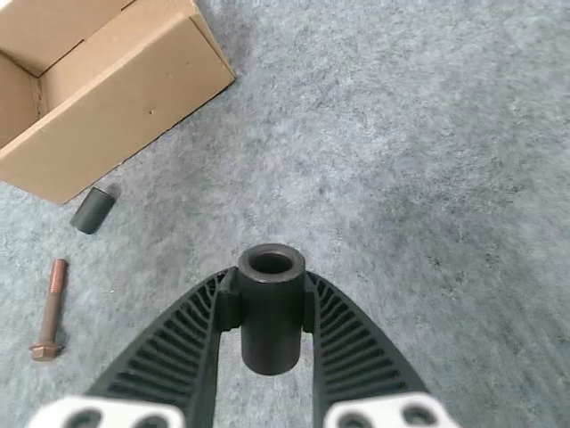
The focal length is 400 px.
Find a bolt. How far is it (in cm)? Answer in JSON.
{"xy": [44, 351], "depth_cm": 27.4}
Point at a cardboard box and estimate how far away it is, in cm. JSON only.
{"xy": [153, 64], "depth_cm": 27.5}
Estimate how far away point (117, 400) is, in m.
0.07
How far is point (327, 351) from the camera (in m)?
0.09
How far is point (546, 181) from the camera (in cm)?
21.3
